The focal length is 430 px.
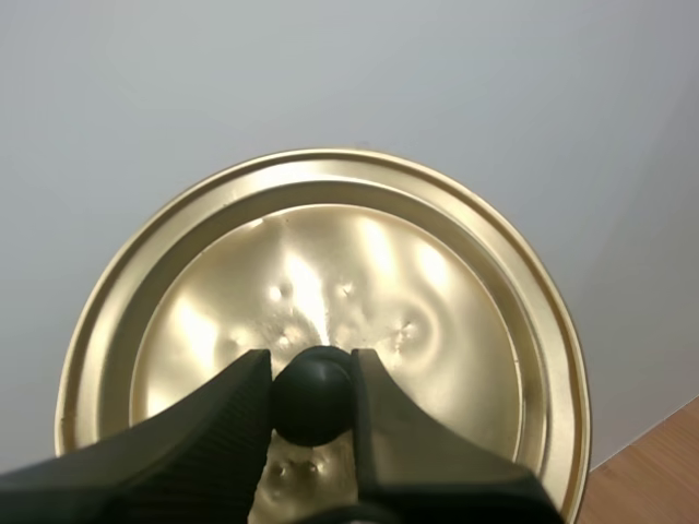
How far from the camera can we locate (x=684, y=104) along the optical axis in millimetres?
385

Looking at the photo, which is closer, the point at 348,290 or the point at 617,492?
the point at 348,290

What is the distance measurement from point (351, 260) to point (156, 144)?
0.198 metres

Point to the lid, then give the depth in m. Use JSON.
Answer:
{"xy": [437, 329], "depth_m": 0.147}

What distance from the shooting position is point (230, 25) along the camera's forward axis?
0.268m

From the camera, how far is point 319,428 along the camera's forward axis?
119mm

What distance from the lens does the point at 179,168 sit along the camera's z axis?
0.289 metres

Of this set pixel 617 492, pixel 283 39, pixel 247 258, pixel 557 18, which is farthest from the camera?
pixel 617 492

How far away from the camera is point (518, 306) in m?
0.141

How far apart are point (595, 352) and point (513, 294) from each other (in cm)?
41.2

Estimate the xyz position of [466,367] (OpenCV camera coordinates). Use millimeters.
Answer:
(38, 37, 145)

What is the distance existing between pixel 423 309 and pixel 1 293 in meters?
0.299

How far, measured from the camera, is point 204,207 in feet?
0.491

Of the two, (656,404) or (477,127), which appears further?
(656,404)

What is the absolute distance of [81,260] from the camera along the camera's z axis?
0.291 m

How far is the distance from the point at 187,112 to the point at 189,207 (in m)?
0.160

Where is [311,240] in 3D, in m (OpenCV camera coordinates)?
(-0.017, -0.007, 0.155)

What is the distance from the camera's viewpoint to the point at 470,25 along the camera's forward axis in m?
0.307
